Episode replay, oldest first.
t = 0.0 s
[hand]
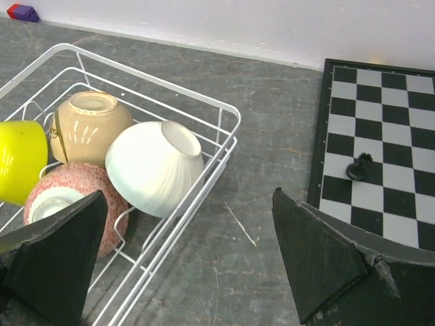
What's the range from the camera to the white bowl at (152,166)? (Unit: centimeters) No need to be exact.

29 centimeters

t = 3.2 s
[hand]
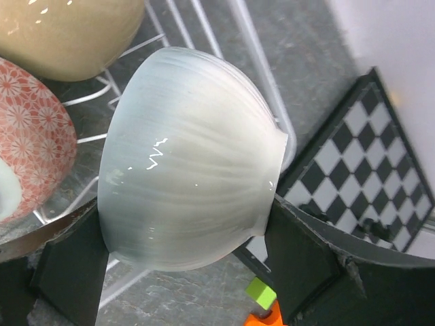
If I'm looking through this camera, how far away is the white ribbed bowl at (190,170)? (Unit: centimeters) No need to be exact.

11 centimeters

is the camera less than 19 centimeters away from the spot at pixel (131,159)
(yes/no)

Yes

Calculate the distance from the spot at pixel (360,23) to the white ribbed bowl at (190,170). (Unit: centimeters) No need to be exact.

40 centimeters

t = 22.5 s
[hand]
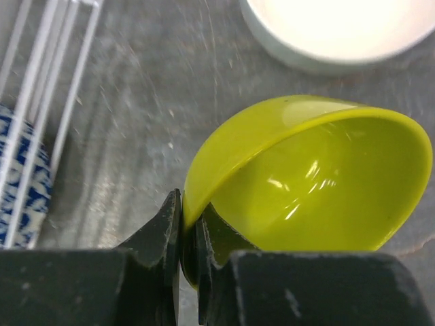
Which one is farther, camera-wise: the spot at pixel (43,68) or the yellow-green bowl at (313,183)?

The spot at pixel (43,68)

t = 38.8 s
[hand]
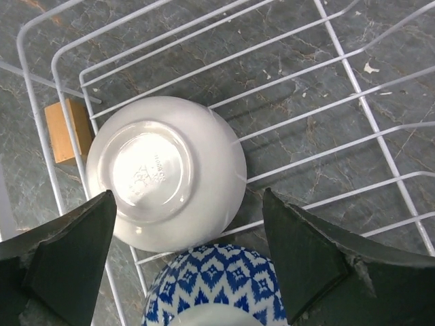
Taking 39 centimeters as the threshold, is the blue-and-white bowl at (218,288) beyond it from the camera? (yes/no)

No

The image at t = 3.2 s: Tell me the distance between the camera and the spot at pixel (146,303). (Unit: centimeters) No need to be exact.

31 centimeters

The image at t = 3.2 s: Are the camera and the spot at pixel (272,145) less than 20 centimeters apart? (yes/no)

Yes

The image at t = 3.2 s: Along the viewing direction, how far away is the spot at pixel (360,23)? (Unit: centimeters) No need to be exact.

40 centimeters

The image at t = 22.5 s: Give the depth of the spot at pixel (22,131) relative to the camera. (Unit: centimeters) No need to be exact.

17 centimeters

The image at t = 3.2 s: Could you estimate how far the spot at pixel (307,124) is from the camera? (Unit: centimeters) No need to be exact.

40 centimeters

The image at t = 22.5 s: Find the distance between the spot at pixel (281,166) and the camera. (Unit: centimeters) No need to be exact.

16 centimeters

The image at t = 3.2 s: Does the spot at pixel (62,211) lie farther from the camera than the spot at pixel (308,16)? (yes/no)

No

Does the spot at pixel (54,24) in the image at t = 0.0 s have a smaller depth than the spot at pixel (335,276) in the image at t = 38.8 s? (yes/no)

No

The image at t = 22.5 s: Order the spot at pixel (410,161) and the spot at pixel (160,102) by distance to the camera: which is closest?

The spot at pixel (410,161)

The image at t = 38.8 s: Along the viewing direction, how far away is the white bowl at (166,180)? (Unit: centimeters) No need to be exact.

16 centimeters

